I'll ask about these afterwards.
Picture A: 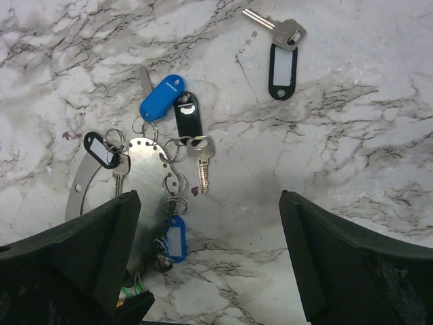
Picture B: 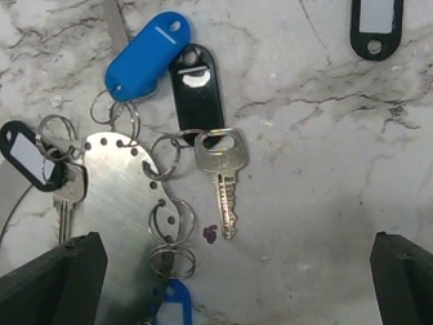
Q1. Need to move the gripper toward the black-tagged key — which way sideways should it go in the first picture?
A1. left

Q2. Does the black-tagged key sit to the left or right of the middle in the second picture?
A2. left

